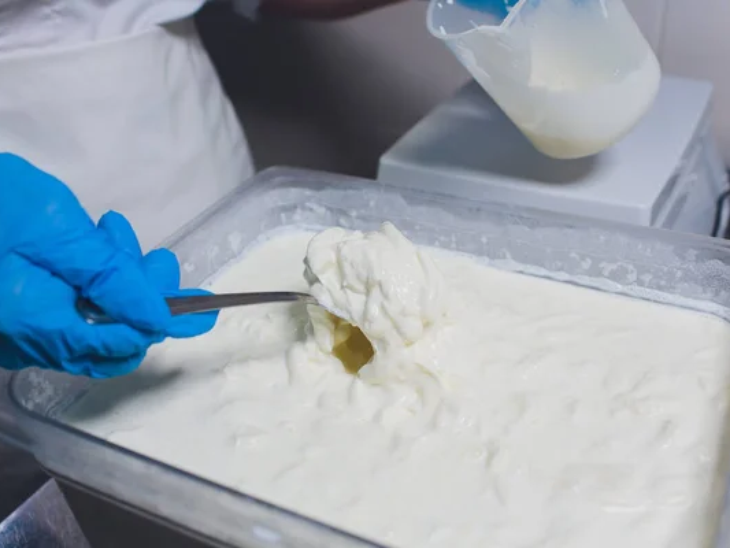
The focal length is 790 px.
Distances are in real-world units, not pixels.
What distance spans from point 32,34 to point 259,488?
24.7 inches

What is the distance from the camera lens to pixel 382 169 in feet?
3.53

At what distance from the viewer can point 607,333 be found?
33.4 inches

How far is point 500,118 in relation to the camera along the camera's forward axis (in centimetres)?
115

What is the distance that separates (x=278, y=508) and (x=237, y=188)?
0.57 m

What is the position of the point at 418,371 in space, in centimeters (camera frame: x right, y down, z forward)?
(5, 10, 78)

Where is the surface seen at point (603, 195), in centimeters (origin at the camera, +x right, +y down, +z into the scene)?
(29, -9, 95)

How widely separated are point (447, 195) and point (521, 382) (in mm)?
295

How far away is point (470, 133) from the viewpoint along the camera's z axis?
112 centimetres

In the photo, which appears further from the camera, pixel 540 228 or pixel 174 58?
pixel 174 58

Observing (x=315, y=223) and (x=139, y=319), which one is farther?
(x=315, y=223)

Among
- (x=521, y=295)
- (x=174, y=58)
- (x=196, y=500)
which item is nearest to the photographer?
(x=196, y=500)

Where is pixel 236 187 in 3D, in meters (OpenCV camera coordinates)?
(-0.18, -0.12, 1.12)

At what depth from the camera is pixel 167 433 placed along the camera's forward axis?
777mm

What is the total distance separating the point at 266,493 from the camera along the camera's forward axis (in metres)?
0.69

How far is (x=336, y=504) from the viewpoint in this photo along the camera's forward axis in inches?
26.6

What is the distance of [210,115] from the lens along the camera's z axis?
1.17m

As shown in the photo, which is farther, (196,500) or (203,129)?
(203,129)

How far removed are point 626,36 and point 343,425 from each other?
0.57 metres

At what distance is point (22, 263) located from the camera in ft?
2.17

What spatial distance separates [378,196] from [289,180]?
0.46 ft

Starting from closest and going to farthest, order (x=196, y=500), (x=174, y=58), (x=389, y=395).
(x=196, y=500) < (x=389, y=395) < (x=174, y=58)

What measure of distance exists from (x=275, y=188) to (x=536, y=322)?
1.37ft
